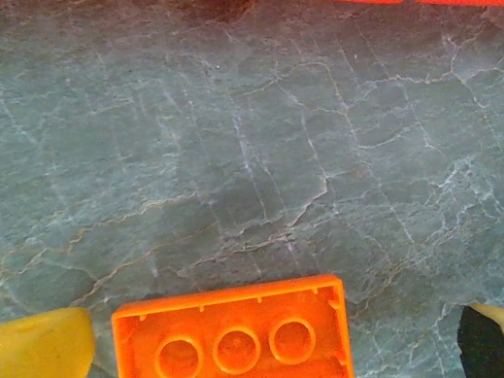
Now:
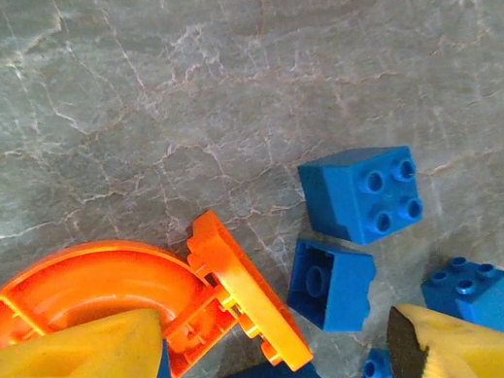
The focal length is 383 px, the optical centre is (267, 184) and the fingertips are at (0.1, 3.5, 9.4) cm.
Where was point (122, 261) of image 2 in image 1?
out of view
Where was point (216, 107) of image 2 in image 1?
[493, 252]
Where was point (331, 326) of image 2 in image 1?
out of view
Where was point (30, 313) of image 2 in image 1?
out of view
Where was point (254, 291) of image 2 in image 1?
out of view
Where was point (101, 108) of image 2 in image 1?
[370, 272]
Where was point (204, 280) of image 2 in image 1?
out of view
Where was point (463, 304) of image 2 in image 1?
out of view
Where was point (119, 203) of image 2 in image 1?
out of view
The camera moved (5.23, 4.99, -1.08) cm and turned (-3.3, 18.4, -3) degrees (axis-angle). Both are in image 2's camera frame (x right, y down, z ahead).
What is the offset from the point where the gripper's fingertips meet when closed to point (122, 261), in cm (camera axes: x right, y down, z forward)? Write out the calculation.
Same point in image 1: out of view, so can't triangulate
Depth by eye: about 13.5 cm
Right of the camera = (x - centre x) * depth / focal length = (122 - 267) * 13.5 / 383 = -5.1 cm
Down from the camera = (y - centre y) * depth / focal length = (261 - 184) * 13.5 / 383 = 2.7 cm
Offset = (right, down, depth) - fingertips = (-5.1, 2.7, 13.5) - (0.1, 3.5, 9.4) = (-5.2, -0.8, 4.1) cm
If I closed now, would that point be between the fingertips? no
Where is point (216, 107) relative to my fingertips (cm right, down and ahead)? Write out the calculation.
Same point in image 1: (493, 252)
Lens distortion: small
Corrected for the turn = (493, 252) rotated by (3.3, -18.4, 3) degrees = (346, 230)
Disparity in x = 346 - 216 = 130 px
Pixels from centre = 346 - 267 = 79 px
Depth = (focal length * move right - pixels from centre * move ahead) / disparity = (383 * 5.23 - 79 * (-1.08)) / 130 = (2003.09 - (-85.32)) / 130 = 2088.41 / 130 = 16.1 cm
Right of the camera = (x - centre x) * depth / focal length = (216 - 267) * 16.1 / 383 = -2.1 cm
Down from the camera = (y - centre y) * depth / focal length = (107 - 184) * 16.1 / 383 = -3.2 cm
Offset = (right, down, depth) - fingertips = (-2.1, -3.2, 16.1) - (0.1, 3.5, 9.4) = (-2.2, -6.7, 6.7) cm
If I closed now, would that point be between the fingertips? no
